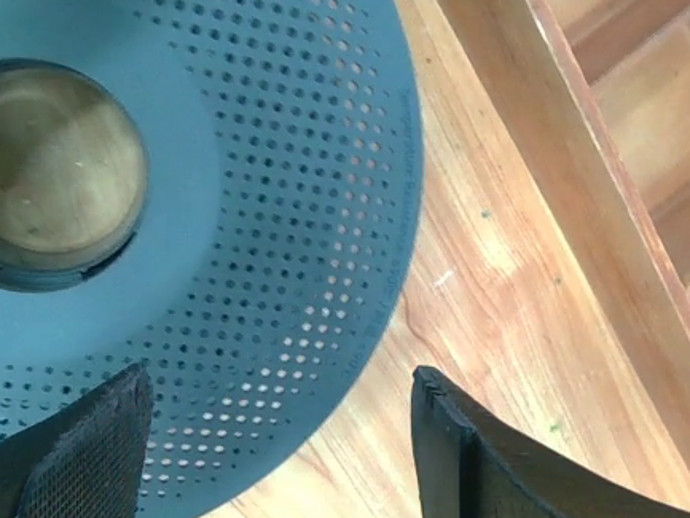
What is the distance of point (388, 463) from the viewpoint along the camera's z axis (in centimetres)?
27.9

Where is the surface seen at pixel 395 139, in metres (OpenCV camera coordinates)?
(0.013, -0.030, 0.177)

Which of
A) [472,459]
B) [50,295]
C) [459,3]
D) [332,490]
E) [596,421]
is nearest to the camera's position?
[472,459]

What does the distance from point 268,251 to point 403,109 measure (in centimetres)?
5.0

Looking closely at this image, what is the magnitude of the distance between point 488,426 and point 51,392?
0.112 meters

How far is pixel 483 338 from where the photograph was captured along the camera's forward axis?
284mm

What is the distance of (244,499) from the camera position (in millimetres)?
261

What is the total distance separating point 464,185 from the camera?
0.268 m

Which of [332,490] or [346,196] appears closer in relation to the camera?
[346,196]

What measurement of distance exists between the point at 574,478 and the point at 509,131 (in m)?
0.203

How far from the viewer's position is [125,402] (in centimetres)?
11.9

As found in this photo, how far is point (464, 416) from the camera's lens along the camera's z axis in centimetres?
11.0

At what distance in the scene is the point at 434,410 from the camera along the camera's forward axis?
4.63 inches

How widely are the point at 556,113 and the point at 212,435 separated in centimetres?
15.4

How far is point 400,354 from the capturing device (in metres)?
0.272

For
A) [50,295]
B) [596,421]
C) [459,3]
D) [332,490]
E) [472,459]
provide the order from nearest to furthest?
[472,459]
[50,295]
[459,3]
[332,490]
[596,421]

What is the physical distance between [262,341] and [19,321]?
59 millimetres

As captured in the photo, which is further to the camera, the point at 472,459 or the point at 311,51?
the point at 311,51

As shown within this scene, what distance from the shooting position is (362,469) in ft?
0.906

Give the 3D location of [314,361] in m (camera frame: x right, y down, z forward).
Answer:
(-0.008, 0.027, 0.182)

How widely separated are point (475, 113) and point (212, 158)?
0.131 m

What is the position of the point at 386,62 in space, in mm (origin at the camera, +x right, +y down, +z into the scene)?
(10, -49, 175)

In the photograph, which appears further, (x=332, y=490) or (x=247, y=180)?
(x=332, y=490)
